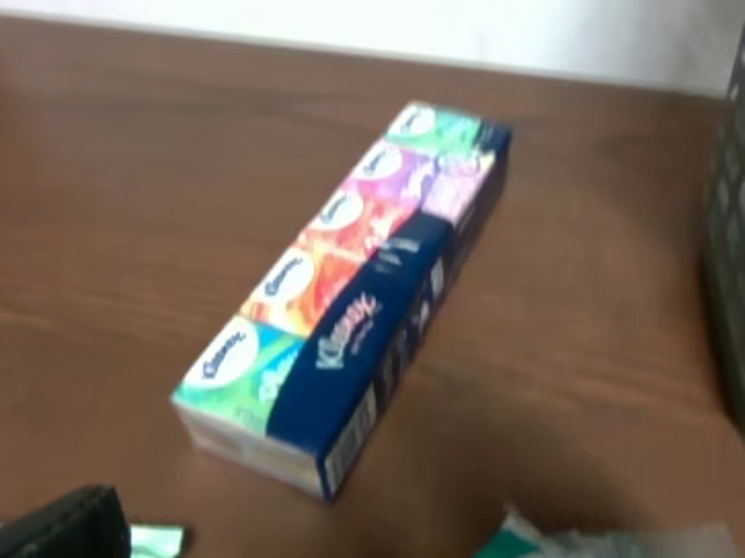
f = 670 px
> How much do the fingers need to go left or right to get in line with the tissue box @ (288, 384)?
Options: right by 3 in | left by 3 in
left by 3 in
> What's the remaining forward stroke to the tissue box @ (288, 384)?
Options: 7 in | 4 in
7 in
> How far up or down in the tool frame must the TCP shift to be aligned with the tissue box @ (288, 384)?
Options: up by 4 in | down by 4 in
down by 4 in
